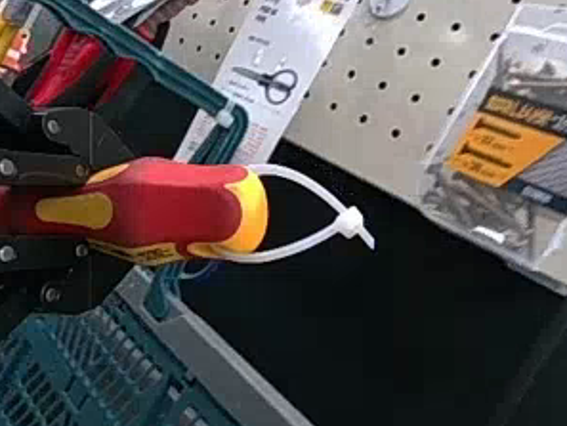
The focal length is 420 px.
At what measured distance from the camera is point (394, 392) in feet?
0.924

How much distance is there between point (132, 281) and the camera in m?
0.241

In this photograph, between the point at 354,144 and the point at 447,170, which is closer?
the point at 447,170

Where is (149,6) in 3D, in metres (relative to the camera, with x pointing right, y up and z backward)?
(-0.104, 0.161, -0.329)

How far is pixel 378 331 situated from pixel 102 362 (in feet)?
0.594

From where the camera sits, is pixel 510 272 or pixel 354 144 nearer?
pixel 510 272

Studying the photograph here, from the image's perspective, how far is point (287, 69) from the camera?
9.59 inches

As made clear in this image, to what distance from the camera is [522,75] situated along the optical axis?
180mm

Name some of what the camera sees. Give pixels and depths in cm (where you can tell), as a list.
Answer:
- grey-rimmed teal plastic basket (224, 354): 20.6 cm
- rounded red-and-yellow handle (182, 197)
- thin white plastic tie (348, 222)

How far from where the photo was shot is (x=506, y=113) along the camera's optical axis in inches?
6.93

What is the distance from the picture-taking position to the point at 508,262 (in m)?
0.256

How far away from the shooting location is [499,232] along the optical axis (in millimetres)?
166

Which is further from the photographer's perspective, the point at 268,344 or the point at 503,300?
the point at 268,344

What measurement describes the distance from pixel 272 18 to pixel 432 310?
219mm

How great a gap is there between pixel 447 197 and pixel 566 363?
0.154 meters

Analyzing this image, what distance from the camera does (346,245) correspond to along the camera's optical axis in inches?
12.77

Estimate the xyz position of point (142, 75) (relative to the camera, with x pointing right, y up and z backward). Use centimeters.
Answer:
(-10.8, 10.6, -32.5)

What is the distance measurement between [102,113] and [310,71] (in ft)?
0.566
